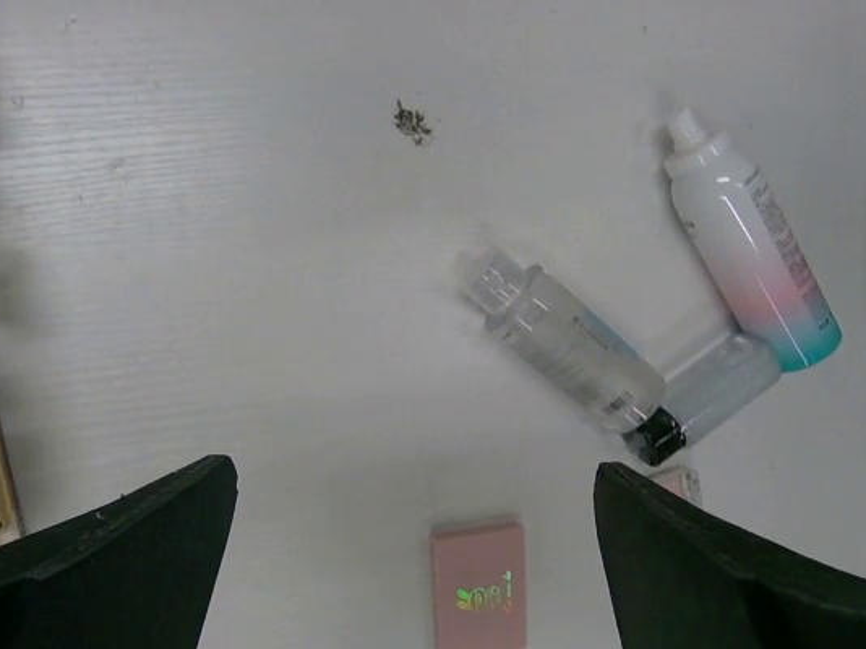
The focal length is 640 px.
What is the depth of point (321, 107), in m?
0.291
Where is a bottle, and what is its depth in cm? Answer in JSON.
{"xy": [724, 202], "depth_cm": 31.7}
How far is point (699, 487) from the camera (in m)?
0.378
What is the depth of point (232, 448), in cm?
30.2
